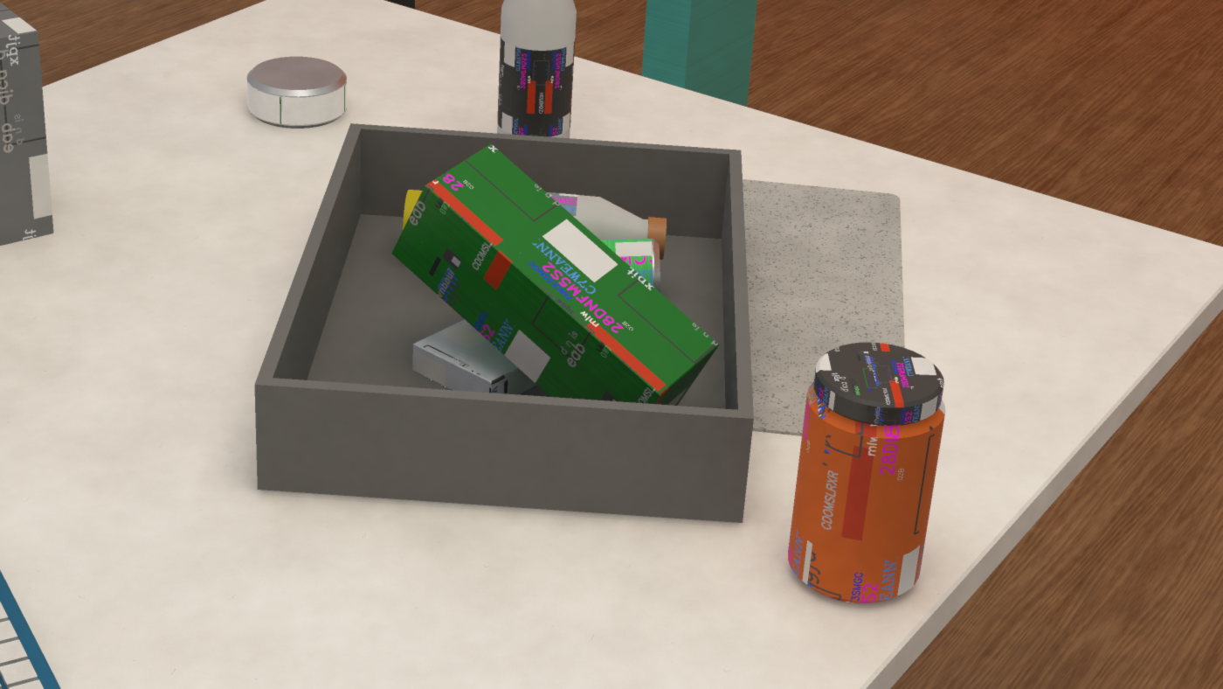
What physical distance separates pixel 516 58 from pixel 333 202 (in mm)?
255

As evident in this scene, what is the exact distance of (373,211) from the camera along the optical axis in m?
1.63

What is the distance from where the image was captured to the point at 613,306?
1331 mm

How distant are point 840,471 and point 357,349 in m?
0.41

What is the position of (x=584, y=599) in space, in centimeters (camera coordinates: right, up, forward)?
(-1.5, -14.8, 121.9)

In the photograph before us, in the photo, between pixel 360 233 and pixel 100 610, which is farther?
pixel 360 233

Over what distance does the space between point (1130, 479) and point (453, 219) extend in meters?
1.55

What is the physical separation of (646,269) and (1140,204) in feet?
7.10

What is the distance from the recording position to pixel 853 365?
1.20m

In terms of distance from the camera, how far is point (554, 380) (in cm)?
134.6

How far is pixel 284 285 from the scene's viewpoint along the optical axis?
5.038 feet

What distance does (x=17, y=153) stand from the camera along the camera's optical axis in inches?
60.61

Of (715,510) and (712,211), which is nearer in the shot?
(715,510)

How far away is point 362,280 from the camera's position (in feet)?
5.05

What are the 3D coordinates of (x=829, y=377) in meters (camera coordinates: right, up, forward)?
(0.123, -0.019, 1.185)

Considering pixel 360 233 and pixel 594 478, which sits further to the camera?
pixel 360 233

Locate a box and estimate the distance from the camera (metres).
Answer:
(548, 288), 1.317 metres

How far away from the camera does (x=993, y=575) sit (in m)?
2.46
